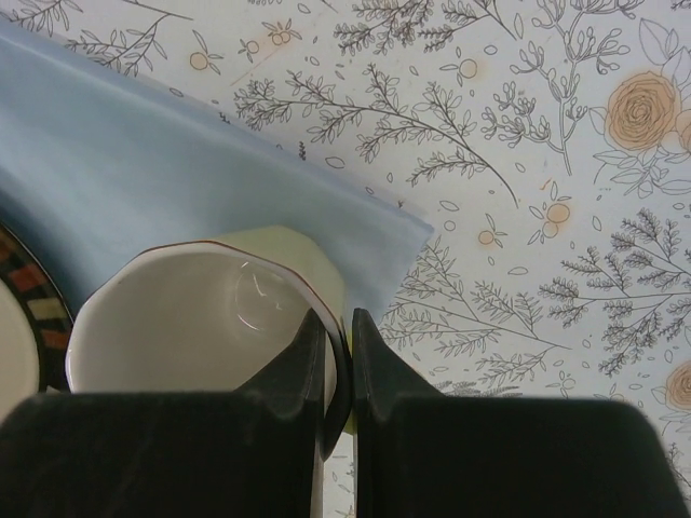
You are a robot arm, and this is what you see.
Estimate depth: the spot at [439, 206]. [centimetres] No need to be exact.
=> 23 centimetres
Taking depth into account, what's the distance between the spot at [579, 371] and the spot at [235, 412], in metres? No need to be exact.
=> 0.29 metres
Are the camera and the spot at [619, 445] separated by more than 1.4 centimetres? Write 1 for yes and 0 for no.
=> 1
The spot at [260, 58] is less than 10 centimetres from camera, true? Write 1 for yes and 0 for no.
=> 0
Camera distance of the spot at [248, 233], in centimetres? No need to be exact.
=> 22 centimetres
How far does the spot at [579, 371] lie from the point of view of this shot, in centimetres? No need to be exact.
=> 27 centimetres
